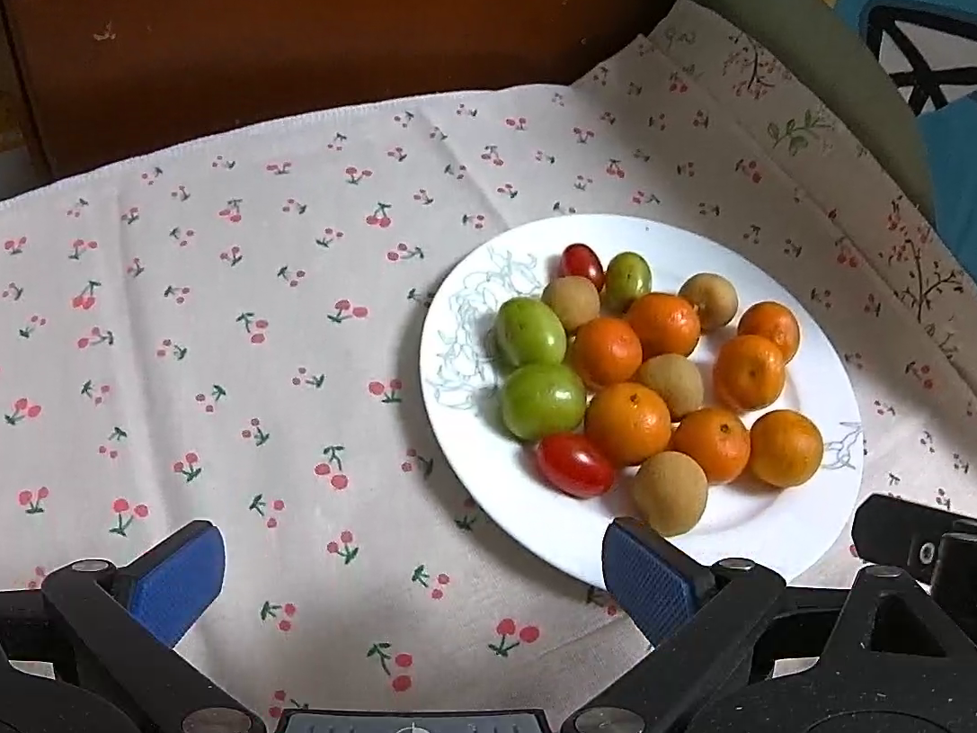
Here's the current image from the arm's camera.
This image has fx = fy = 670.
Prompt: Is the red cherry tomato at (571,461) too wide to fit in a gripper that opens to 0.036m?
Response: No

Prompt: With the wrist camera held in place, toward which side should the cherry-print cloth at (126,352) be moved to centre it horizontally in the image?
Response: Right

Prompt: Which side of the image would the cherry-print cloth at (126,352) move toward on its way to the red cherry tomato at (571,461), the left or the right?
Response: Right

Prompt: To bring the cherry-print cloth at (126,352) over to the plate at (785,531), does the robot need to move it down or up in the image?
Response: Down

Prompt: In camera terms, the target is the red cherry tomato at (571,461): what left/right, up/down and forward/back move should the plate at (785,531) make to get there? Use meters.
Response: 0.089m left / 0.030m up / 0.006m forward

